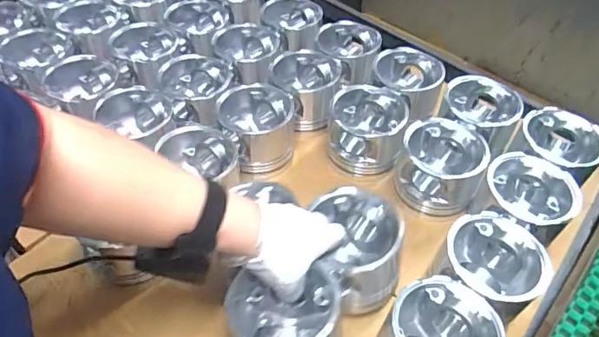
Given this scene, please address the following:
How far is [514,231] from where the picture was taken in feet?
1.889

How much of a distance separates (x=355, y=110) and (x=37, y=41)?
535mm

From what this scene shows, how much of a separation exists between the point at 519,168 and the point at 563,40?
115.3 cm

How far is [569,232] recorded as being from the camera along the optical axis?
660mm

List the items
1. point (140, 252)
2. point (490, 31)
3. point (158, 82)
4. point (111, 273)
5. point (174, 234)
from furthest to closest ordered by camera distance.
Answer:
point (490, 31) → point (158, 82) → point (111, 273) → point (140, 252) → point (174, 234)

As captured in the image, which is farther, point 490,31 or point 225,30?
point 490,31

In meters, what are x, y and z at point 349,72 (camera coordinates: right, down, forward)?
(0.083, -0.160, 0.808)

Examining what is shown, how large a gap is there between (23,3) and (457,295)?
34.49 inches

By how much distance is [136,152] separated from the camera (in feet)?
1.280

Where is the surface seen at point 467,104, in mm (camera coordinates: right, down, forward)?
(268, -102, 776)

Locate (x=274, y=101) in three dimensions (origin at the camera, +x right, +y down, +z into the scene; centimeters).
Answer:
(-3.7, -10.0, 72.6)

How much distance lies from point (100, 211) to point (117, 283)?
0.255 m

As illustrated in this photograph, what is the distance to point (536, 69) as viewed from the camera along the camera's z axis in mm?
1699

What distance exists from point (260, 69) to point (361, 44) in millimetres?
190

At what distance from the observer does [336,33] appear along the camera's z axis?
86.4cm

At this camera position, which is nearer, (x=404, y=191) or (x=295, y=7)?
(x=404, y=191)

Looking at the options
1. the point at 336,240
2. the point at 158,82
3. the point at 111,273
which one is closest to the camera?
the point at 336,240

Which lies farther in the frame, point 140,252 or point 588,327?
point 588,327

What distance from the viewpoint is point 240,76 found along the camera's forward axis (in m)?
0.800

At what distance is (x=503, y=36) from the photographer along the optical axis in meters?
1.693

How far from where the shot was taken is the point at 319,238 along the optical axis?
1.683ft

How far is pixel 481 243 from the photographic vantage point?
600mm

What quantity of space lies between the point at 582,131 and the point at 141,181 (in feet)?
2.072
